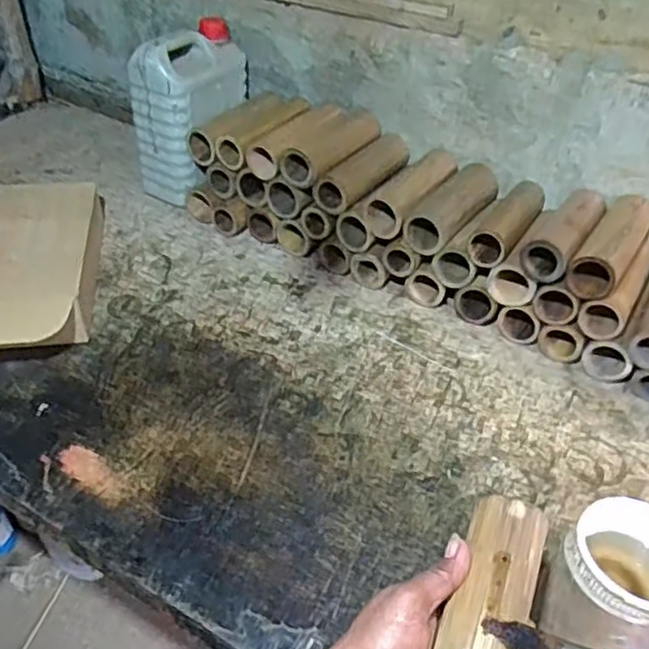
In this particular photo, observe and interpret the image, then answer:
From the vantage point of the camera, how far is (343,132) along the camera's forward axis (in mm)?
975

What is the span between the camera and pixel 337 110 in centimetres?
102.3

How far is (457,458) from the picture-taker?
2.351ft

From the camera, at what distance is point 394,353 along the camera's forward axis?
842 mm

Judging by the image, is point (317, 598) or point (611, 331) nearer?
point (317, 598)

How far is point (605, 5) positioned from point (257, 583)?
77.0 centimetres

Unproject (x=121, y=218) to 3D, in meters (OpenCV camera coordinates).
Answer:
(-0.317, -0.163, 1.049)

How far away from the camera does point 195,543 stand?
0.63 metres

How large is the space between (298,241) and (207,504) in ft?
1.45

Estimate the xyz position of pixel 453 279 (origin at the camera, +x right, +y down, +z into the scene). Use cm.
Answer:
(16.9, -5.8, 88.2)

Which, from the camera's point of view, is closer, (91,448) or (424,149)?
(91,448)

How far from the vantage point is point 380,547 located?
2.068 feet

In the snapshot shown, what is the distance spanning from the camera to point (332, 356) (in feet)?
2.74

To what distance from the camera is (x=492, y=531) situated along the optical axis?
454 millimetres

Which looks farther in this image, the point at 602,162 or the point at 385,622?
the point at 602,162

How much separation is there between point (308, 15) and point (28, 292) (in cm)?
56.6

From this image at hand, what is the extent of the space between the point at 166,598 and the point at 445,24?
810 mm

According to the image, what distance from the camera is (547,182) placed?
927 mm

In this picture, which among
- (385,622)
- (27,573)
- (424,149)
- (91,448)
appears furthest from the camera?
(27,573)

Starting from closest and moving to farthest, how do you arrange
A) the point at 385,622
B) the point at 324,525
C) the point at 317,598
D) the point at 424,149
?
the point at 385,622 < the point at 317,598 < the point at 324,525 < the point at 424,149

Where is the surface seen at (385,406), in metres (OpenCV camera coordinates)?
(0.071, 0.096, 0.773)

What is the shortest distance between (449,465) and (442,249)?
0.28 m

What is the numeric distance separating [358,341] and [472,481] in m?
0.24
